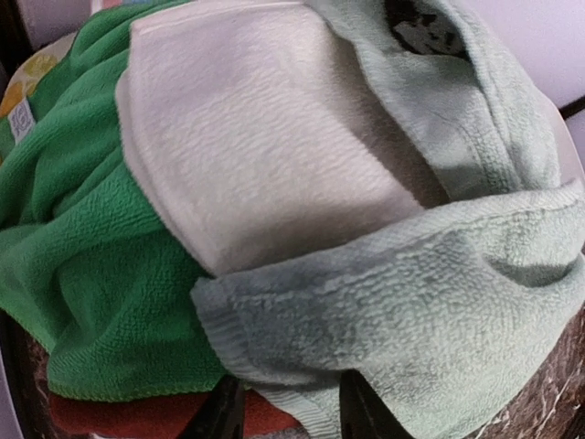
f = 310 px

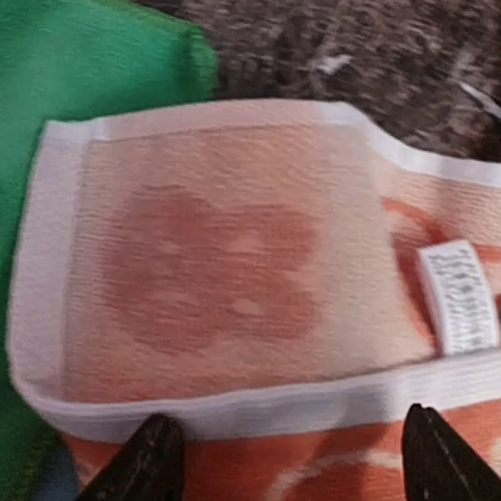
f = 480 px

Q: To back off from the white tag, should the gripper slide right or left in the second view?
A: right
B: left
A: B
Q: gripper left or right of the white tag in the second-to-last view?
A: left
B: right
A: B
